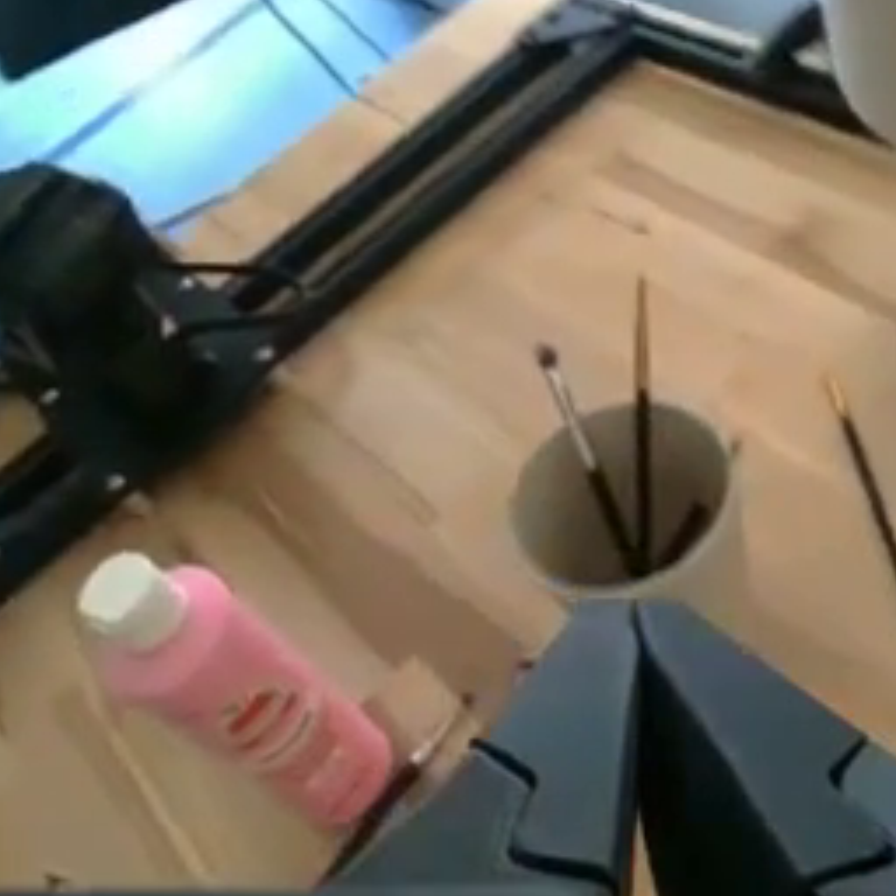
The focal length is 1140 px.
Suppose the paintbrush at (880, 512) is centered in the frame; which way should the camera turn to center the white cap at (134, 600) instead, right or left? left
If a robot sorting these two by position mixed up its rule and ordered them right-to-left instead of left-to-right, which comes first, the beige paper cup or the paintbrush? the paintbrush
Suppose the beige paper cup and the white cap at (134, 600) trade spots. Would the beige paper cup then be the one farther left in the image? yes
